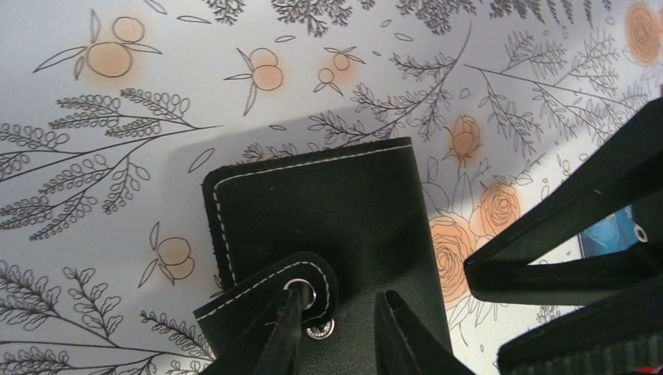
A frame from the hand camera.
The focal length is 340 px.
- line length the surface at 496,294 to the surface at 164,120: 11.9 cm
- less depth (the surface at 643,266 vs the surface at 535,104): the surface at 643,266
- distance between the surface at 646,333 and the surface at 247,130: 11.2 cm
- larger camera distance the surface at 646,333 or the surface at 496,294: the surface at 496,294
- the surface at 164,120 depth: 10.5 cm
- camera depth of the surface at 240,142: 11.4 cm
